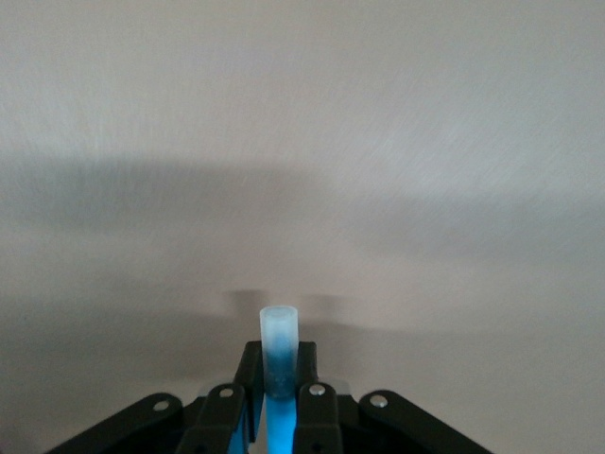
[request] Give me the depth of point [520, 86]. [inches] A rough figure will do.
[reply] 7 inches
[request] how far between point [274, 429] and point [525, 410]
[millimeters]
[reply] 139 millimeters
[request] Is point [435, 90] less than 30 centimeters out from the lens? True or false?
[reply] true
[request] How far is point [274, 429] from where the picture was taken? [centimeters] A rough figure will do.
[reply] 14 centimeters
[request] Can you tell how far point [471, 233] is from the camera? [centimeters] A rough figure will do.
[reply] 18 centimeters
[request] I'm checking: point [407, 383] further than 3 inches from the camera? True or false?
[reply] true
